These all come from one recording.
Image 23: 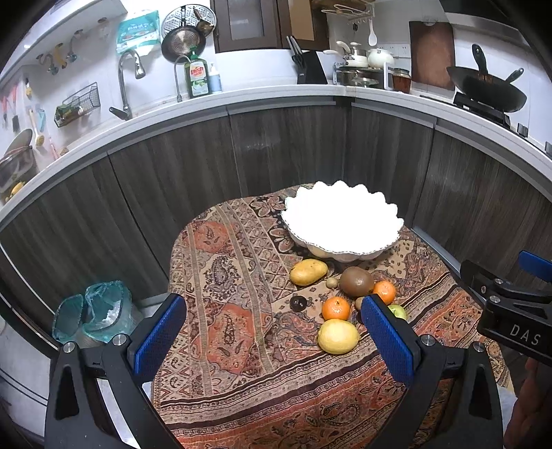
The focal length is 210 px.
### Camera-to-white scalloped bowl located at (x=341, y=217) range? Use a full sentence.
From the viewpoint of this photo, the white scalloped bowl located at (x=341, y=217) is 543 millimetres away.

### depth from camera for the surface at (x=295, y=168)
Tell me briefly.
The depth of the surface at (x=295, y=168) is 761 millimetres.

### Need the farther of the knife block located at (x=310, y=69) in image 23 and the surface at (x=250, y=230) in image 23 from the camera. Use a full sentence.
Of the knife block located at (x=310, y=69) in image 23 and the surface at (x=250, y=230) in image 23, the camera is farther from the knife block located at (x=310, y=69) in image 23.

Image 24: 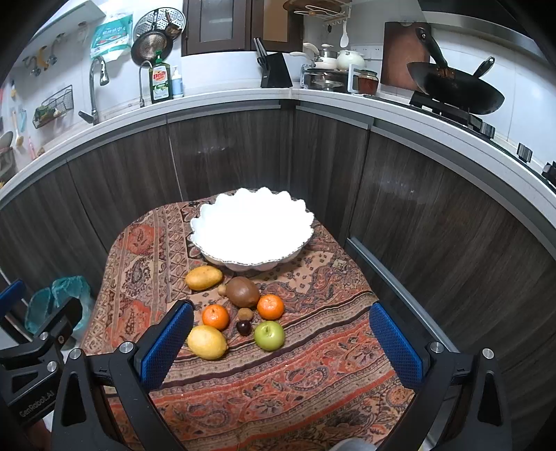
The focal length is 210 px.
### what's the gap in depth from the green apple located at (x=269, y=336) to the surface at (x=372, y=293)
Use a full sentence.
The additional distance from the camera to the surface at (x=372, y=293), beyond the green apple located at (x=269, y=336), is 107 millimetres.

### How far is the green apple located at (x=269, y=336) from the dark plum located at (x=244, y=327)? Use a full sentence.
distance from the green apple located at (x=269, y=336) to the dark plum located at (x=244, y=327) is roughly 52 millimetres

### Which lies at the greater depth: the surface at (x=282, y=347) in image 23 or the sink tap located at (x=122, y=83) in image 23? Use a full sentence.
Of the surface at (x=282, y=347) in image 23 and the sink tap located at (x=122, y=83) in image 23, the camera is farther from the sink tap located at (x=122, y=83) in image 23.

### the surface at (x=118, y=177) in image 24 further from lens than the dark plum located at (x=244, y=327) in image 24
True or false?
True.

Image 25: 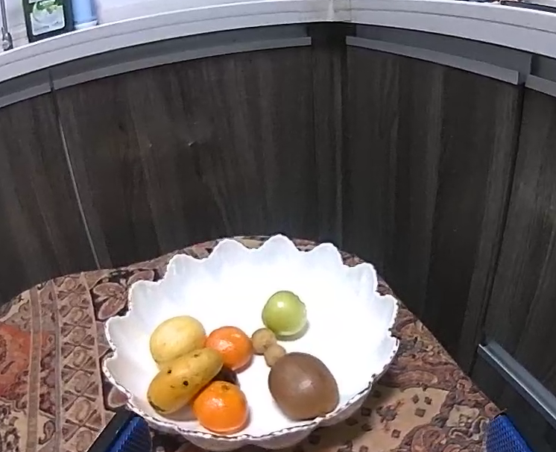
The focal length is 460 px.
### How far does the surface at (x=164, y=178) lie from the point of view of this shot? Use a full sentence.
By my estimate, the surface at (x=164, y=178) is 706 millimetres from the camera.

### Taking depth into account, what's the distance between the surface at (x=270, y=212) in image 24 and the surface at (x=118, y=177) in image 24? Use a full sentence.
The segment joining the surface at (x=270, y=212) in image 24 and the surface at (x=118, y=177) in image 24 has a length of 541 millimetres.

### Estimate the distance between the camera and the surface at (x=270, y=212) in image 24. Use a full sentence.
The distance between the lens and the surface at (x=270, y=212) in image 24 is 581 millimetres.

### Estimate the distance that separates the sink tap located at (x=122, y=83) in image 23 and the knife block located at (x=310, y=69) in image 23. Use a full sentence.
The vector from the sink tap located at (x=122, y=83) in image 23 to the knife block located at (x=310, y=69) in image 23 has a length of 989 millimetres.

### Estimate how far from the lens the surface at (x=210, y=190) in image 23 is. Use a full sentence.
The surface at (x=210, y=190) in image 23 has a depth from the camera of 688 millimetres.

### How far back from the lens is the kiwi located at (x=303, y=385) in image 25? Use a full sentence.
Relative to the camera, the kiwi located at (x=303, y=385) in image 25 sits at a depth of 365 millimetres.

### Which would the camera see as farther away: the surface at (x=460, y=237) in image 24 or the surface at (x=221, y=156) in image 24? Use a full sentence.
Ranking the surface at (x=460, y=237) in image 24 and the surface at (x=221, y=156) in image 24 by depth, the farther comes out as the surface at (x=221, y=156) in image 24.

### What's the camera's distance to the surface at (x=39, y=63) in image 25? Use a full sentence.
By my estimate, the surface at (x=39, y=63) in image 25 is 542 millimetres from the camera.

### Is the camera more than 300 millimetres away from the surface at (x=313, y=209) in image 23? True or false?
True.

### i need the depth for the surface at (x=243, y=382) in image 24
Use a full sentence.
The depth of the surface at (x=243, y=382) in image 24 is 273 millimetres.

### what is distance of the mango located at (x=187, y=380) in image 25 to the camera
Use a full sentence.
The z-distance from the camera to the mango located at (x=187, y=380) in image 25 is 361 millimetres.

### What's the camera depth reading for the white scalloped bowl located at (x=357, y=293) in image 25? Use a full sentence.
The white scalloped bowl located at (x=357, y=293) in image 25 has a depth from the camera of 475 millimetres.

